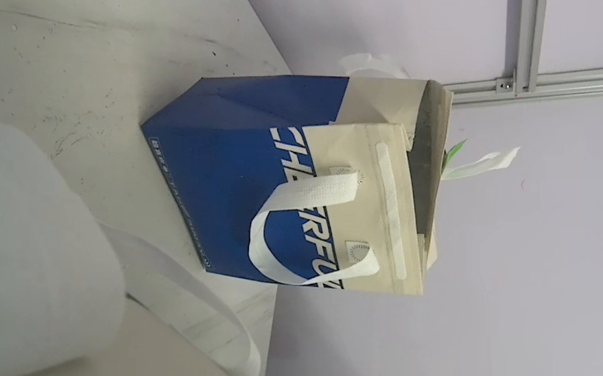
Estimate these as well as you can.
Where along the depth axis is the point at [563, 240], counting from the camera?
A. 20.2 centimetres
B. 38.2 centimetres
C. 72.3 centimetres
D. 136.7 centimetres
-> C
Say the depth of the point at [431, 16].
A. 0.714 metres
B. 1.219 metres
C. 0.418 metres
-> A
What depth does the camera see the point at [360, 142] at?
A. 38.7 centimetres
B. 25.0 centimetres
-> A
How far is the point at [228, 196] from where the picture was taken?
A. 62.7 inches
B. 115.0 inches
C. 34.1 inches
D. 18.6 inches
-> D
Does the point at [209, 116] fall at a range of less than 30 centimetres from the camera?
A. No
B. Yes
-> A
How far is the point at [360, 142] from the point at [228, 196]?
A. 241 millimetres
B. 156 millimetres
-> B
